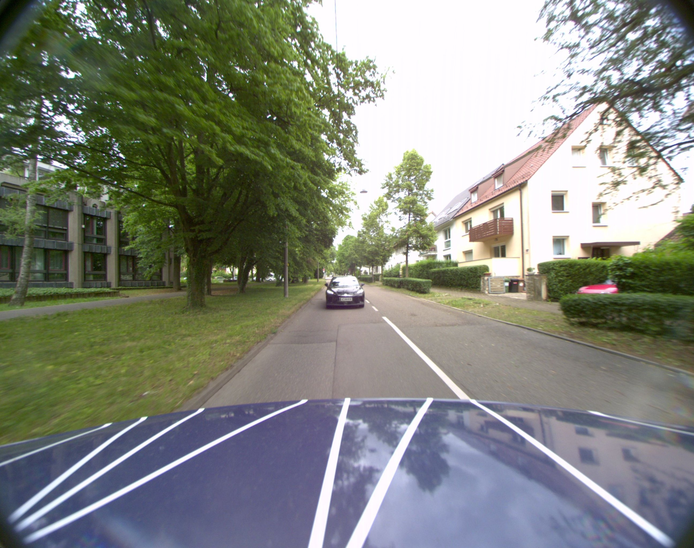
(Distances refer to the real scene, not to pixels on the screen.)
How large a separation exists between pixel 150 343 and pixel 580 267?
1633cm

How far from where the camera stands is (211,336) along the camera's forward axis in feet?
21.3

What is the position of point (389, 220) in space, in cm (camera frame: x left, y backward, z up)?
(-517, -3065, 713)

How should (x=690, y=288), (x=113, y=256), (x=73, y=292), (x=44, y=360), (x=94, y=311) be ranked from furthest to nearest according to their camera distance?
(x=113, y=256) → (x=73, y=292) → (x=94, y=311) → (x=690, y=288) → (x=44, y=360)

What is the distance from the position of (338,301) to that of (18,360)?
8.58 metres

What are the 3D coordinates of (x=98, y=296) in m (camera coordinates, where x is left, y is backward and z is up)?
(16.86, -16.48, -1.35)

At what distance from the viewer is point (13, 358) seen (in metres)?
5.17

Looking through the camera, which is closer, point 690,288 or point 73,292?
point 690,288

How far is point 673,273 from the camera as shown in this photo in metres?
6.81

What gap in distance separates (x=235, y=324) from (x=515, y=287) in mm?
15974

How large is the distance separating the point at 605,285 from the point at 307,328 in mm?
12766

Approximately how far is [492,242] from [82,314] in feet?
80.1

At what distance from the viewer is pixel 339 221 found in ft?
119

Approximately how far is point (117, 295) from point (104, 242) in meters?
7.80

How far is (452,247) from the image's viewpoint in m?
25.2

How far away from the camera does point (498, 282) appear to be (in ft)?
49.6

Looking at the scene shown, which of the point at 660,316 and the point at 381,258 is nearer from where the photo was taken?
the point at 660,316

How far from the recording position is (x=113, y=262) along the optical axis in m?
21.9

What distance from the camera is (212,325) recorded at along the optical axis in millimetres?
8017

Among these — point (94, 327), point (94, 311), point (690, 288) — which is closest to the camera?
point (690, 288)

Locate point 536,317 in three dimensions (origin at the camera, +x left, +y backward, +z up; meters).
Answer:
(-6.30, -8.14, -1.36)

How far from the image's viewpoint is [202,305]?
1058cm

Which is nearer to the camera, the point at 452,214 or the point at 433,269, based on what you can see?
the point at 433,269
